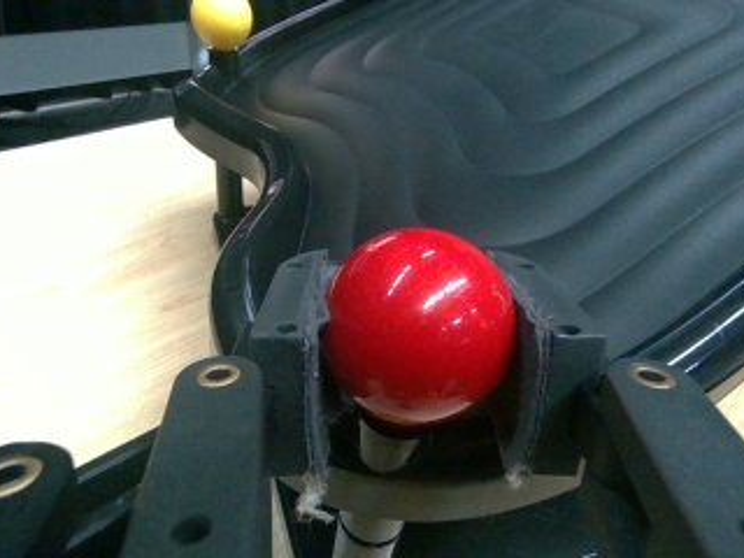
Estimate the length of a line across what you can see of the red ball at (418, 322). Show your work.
True size ≈ 3.2 cm
Opposite edges: (395, 231), (442, 418)
Size in pixels = sqrt((442 - 395)^2 + (418 - 231)^2) = 193 px
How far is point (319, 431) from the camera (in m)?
0.08
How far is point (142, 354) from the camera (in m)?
0.25
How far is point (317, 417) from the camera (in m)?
0.08
